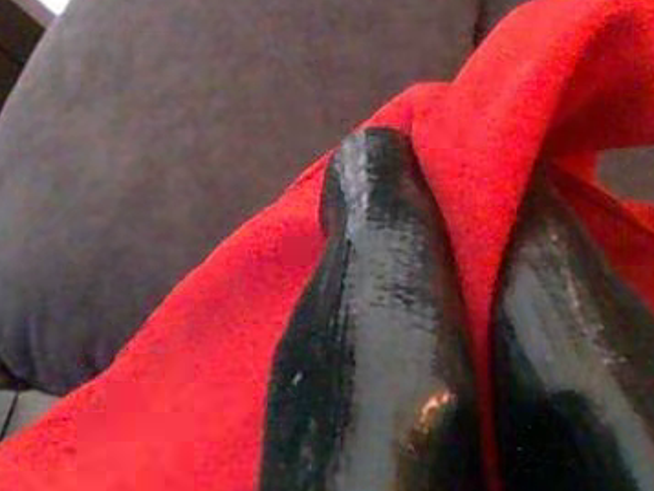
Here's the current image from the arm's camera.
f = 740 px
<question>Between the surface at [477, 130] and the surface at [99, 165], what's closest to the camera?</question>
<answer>The surface at [477, 130].</answer>
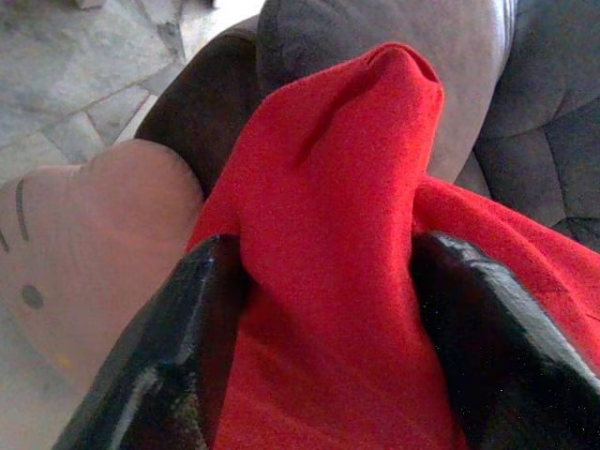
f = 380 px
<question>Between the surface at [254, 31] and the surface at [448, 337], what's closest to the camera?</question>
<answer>The surface at [448, 337].</answer>
